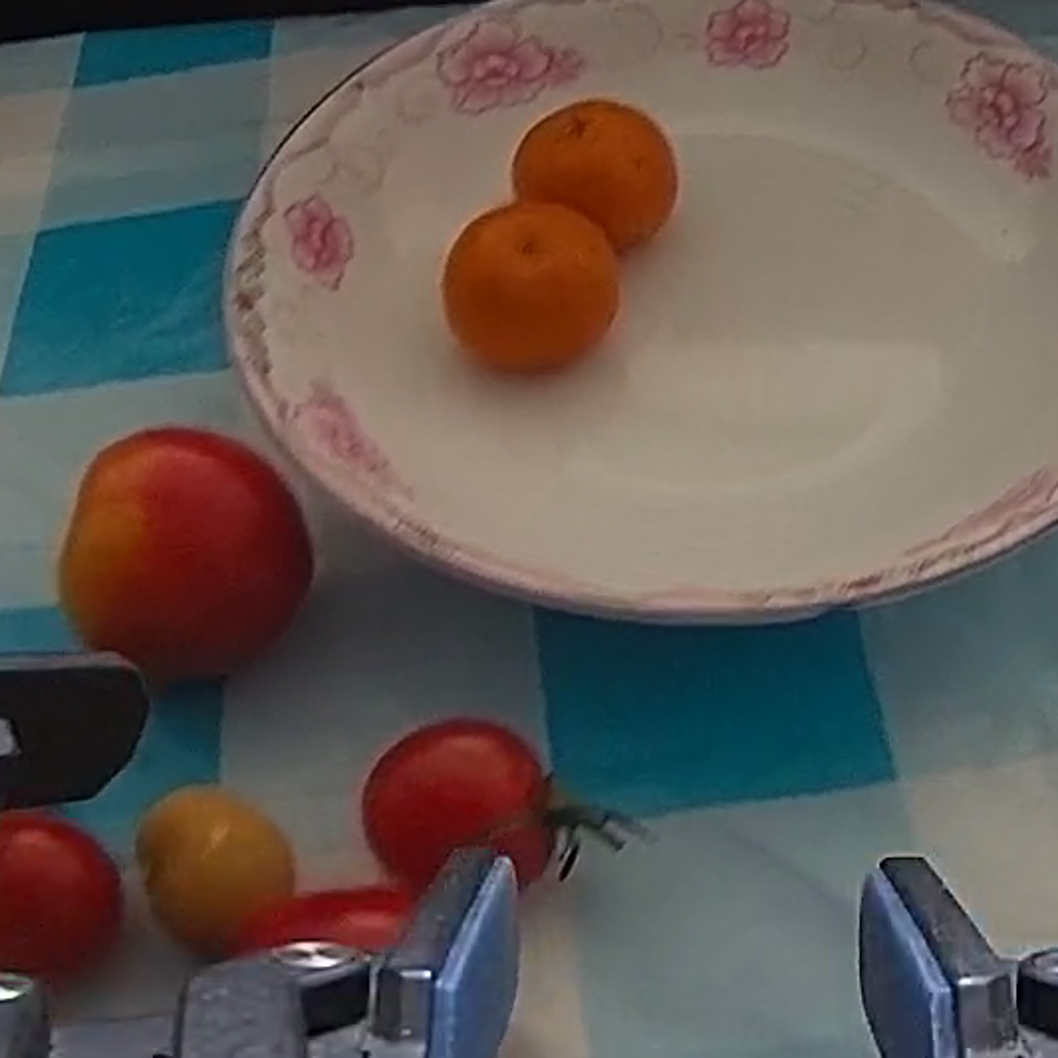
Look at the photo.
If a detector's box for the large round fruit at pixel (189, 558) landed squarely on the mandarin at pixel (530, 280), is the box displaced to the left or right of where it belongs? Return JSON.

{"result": "right"}

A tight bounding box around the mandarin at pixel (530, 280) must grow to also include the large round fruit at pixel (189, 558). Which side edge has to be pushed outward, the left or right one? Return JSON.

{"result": "left"}

